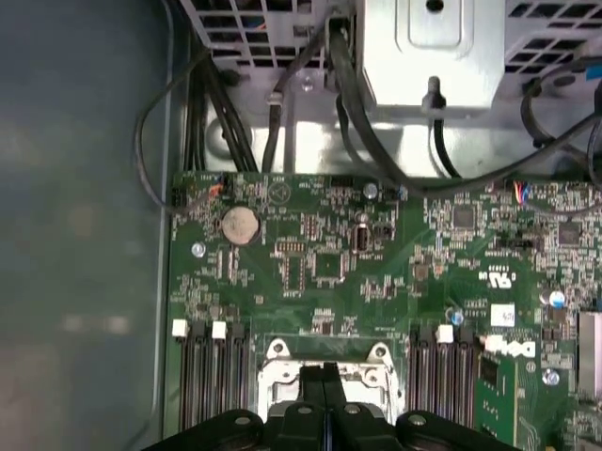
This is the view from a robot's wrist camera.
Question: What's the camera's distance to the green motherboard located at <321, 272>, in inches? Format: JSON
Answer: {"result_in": 8.1}

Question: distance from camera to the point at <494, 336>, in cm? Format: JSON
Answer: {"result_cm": 18.2}

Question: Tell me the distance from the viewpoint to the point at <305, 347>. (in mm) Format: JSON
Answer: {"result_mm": 204}

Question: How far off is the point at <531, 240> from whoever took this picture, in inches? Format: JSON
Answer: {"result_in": 8.0}

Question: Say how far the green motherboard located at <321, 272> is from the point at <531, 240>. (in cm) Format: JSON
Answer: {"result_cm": 11.7}

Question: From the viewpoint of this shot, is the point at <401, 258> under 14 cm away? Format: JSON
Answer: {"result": false}

